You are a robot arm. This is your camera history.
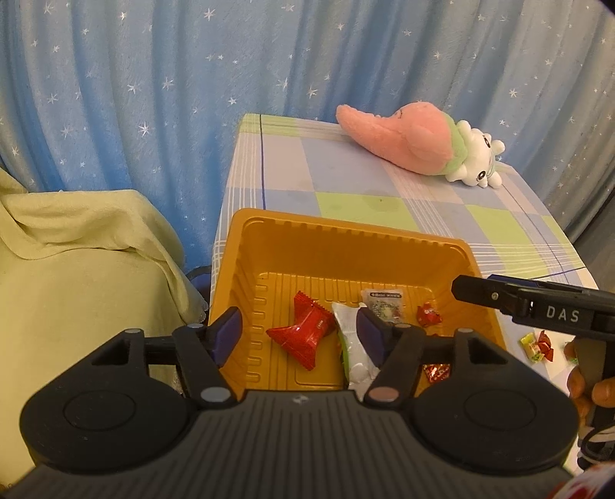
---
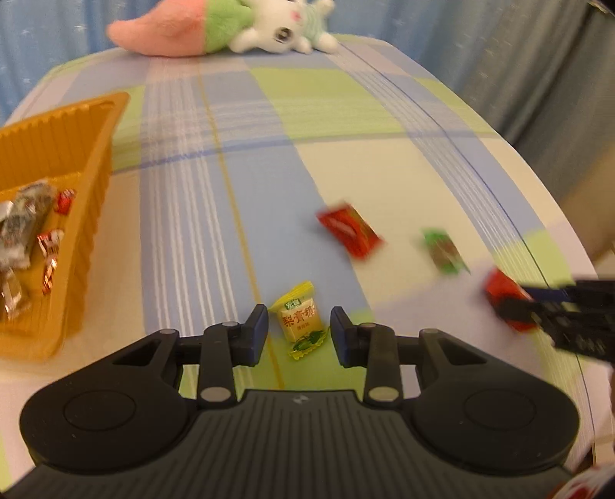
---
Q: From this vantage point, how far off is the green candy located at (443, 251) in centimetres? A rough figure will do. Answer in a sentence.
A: I'd say 21 centimetres.
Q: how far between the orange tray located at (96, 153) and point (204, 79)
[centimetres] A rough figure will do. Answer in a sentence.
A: I get 24 centimetres.
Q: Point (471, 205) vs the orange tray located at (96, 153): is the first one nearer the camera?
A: No.
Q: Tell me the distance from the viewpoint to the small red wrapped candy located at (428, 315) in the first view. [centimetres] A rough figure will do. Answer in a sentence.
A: The camera is 29 centimetres from the small red wrapped candy located at (428, 315) in the first view.
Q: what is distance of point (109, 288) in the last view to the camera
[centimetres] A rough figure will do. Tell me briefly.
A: About 17 centimetres from the camera.
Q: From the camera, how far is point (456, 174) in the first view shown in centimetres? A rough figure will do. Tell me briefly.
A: 50 centimetres from the camera.
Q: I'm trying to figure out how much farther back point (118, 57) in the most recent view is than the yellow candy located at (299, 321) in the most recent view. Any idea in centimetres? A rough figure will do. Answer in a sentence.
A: The gap is 20 centimetres.
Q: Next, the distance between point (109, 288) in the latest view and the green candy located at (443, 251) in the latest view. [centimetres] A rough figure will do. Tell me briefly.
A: Close to 25 centimetres.
